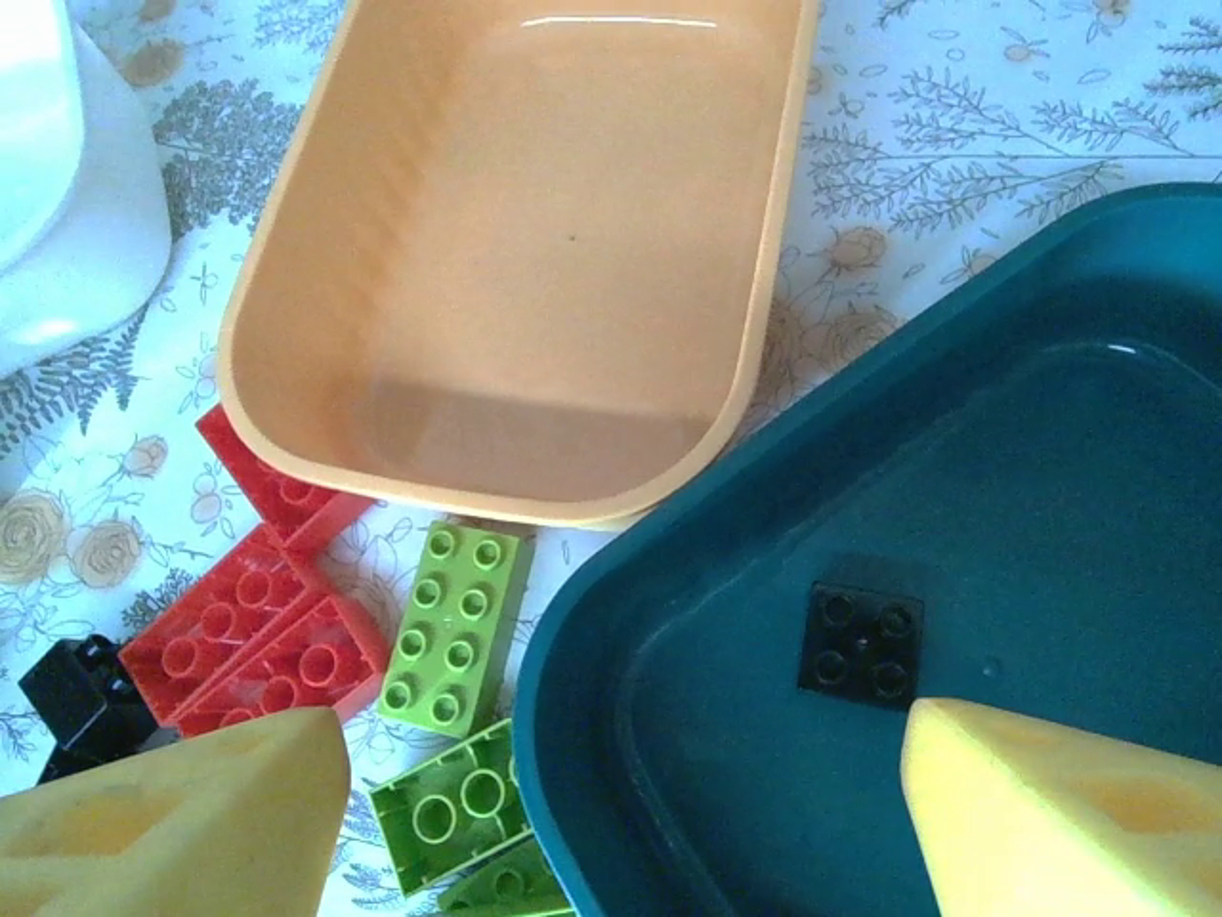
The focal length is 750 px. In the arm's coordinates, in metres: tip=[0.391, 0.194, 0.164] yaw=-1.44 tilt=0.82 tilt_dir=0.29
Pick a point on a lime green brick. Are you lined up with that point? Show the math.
Lime green brick: at (516, 883)
Going straight down, the gripper lands at: (703, 741)
Error right in the image ≈ -0.055 m
Error up in the image ≈ -0.037 m
Image right, in the arm's axes = (cos(yaw), sin(yaw)) = (cos(-1.44), sin(-1.44)) = (0.130, -0.991)
Image up, in the arm's axes = (-sin(yaw), cos(yaw)) = (0.991, 0.130)
Move = error right × image right + error up × image up = -0.055 × (0.130, -0.991) + (-0.037) × (0.991, 0.130) = (-0.044, 0.050) m
New position = tip + move = (0.391, 0.194) + (-0.044, 0.050) = (0.347, 0.244) m
Distance to move = √((-0.044)² + 0.050²) = 0.067 m
Lined up (within 0.02 m)? 0.067 ≥ 0.02, so no
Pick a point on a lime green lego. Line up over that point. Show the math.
Lime green lego: at (455, 631)
Going straight down, the gripper lands at: (703, 741)
Error right in the image ≈ -0.073 m
Error up in the image ≈ 0.034 m
Image right, in the arm's axes = (cos(yaw), sin(yaw)) = (cos(-1.44), sin(-1.44)) = (0.130, -0.991)
Image up, in the arm's axes = (-sin(yaw), cos(yaw)) = (0.991, 0.130)
Move = error right × image right + error up × image up = -0.073 × (0.130, -0.991) + 0.034 × (0.991, 0.130) = (0.024, 0.077) m
New position = tip + move = (0.391, 0.194) + (0.024, 0.077) = (0.415, 0.271) m
Distance to move = √(0.024² + 0.077²) = 0.081 m
Lined up already (within 0.02 m)? 0.081 ≥ 0.02, so no
